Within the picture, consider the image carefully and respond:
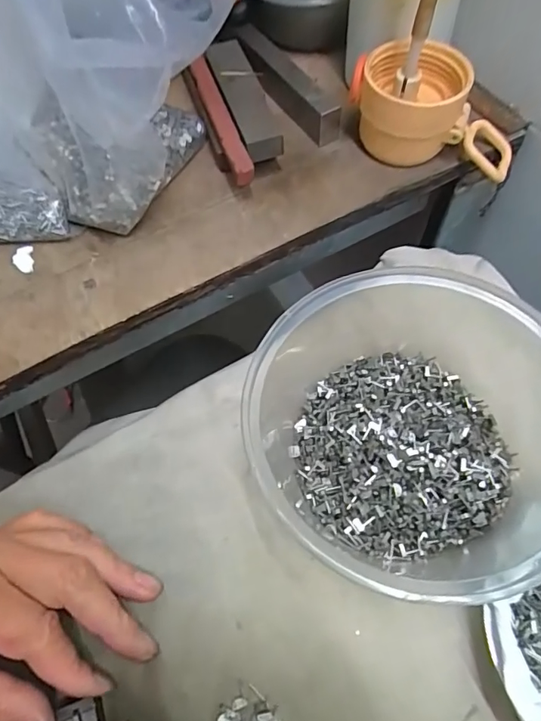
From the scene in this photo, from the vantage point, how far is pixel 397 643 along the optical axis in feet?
0.71

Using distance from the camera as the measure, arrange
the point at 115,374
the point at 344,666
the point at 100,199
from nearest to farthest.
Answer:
the point at 344,666
the point at 100,199
the point at 115,374

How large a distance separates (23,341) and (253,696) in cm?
21.3

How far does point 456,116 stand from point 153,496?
0.923ft

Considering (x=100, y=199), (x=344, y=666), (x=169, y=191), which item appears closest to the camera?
(x=344, y=666)

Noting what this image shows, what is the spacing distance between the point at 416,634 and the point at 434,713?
1.16 inches

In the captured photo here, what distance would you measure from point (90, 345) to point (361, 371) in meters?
0.15

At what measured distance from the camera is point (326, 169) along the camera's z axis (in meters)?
0.32

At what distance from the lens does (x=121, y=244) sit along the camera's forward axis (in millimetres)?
306

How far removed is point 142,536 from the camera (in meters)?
0.25

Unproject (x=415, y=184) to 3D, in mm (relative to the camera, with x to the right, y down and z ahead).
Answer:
(95, -115, 315)

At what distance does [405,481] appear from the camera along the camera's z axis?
231 mm

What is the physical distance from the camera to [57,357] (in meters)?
0.27

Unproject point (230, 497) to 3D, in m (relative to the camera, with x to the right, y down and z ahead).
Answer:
(-0.021, 0.071, 0.250)

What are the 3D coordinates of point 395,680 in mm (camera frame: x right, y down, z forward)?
(55, 140, 212)

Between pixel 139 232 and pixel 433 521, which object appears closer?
pixel 433 521

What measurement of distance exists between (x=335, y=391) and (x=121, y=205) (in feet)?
0.55

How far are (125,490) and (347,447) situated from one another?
12.0cm

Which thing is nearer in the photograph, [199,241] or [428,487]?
[428,487]

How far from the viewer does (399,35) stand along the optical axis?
0.30m

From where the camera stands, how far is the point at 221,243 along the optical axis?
0.30m

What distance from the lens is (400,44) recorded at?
0.985 ft
